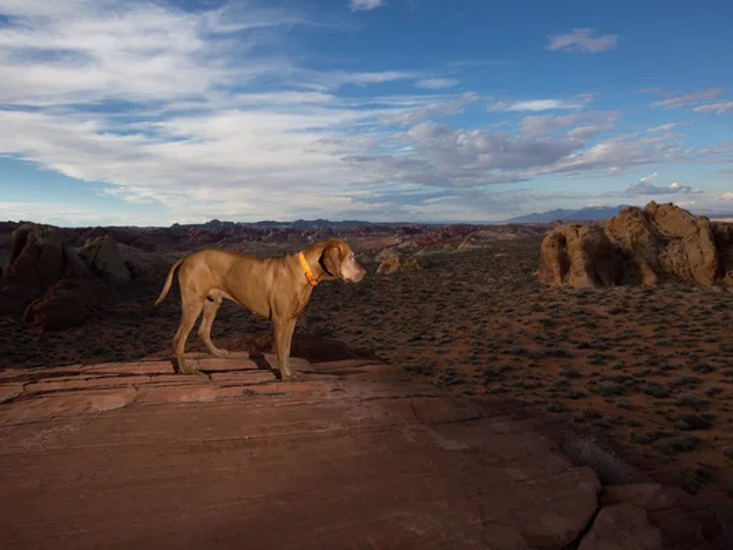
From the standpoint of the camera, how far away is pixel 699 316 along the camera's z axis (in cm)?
2179

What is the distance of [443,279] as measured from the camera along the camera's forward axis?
4579 centimetres

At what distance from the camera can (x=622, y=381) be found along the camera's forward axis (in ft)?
49.2

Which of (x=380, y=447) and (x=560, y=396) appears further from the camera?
(x=560, y=396)

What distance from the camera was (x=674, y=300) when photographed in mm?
25179

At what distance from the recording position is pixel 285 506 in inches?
158

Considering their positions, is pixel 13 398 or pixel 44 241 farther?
pixel 44 241

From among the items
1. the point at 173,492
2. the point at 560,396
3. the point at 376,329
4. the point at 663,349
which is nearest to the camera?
the point at 173,492

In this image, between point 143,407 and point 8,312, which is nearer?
point 143,407

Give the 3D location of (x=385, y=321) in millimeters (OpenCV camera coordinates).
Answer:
(1214, 2915, 28578)

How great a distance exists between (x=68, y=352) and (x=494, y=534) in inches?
1010

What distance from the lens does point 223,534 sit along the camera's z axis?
3.63 meters

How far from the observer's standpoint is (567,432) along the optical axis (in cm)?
686

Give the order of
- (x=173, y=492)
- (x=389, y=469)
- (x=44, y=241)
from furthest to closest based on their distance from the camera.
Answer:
(x=44, y=241) → (x=389, y=469) → (x=173, y=492)

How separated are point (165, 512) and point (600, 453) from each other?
504cm

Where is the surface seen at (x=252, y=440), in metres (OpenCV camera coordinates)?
(-1.24, 1.81, 4.95)

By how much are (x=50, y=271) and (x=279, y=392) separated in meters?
35.7

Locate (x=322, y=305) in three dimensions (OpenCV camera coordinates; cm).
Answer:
(-341, 242, 3524)

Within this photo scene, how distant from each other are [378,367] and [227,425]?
13.0 ft

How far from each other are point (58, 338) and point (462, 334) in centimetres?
2279

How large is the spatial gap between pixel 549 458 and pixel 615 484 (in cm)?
84

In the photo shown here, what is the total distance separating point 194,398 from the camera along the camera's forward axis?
5.80 metres

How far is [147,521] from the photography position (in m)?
3.67
